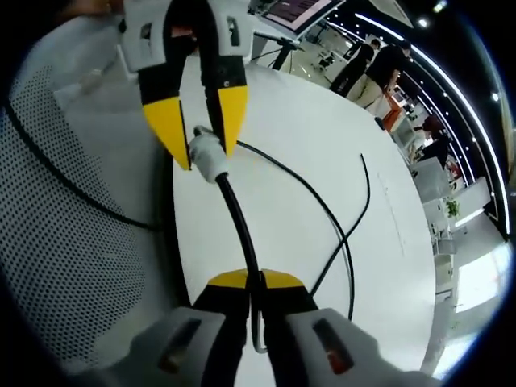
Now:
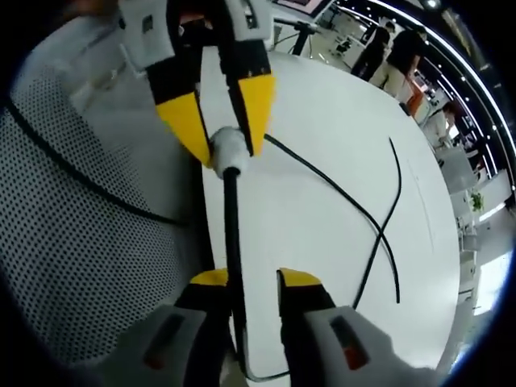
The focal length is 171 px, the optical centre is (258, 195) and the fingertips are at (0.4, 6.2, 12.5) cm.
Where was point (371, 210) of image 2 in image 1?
[336, 218]
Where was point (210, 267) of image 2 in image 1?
[178, 270]
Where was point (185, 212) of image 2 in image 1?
[153, 217]
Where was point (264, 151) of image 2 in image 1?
[235, 156]
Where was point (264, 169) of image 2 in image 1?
[237, 173]
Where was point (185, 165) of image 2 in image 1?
[157, 171]
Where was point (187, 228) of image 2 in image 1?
[157, 232]
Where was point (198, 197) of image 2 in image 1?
[167, 203]
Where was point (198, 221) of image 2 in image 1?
[166, 226]
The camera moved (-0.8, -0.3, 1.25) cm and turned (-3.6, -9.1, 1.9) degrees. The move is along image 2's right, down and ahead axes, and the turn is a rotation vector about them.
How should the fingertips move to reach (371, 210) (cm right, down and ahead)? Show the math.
In image 1: (336, 218)
Lens distortion: too large to triangulate
Estimated depth ≈ 25.1 cm
Right of the camera ≈ 19.8 cm
Down from the camera ≈ 2.5 cm
Offset = (right, down, depth) − fingertips = (19.8, 2.5, 25.1) − (0.4, 6.2, 12.5) = (19.4, -3.7, 12.6) cm
Between the fingers? no
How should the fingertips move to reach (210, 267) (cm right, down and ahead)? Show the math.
In image 1: (178, 270)
Lens distortion: too large to triangulate
Estimated depth ≈ 17.7 cm
Right of the camera ≈ -5.5 cm
Down from the camera ≈ 8.2 cm
Offset = (right, down, depth) − fingertips = (-5.5, 8.2, 17.7) − (0.4, 6.2, 12.5) = (-5.9, 2.0, 5.2) cm
Between the fingers? no
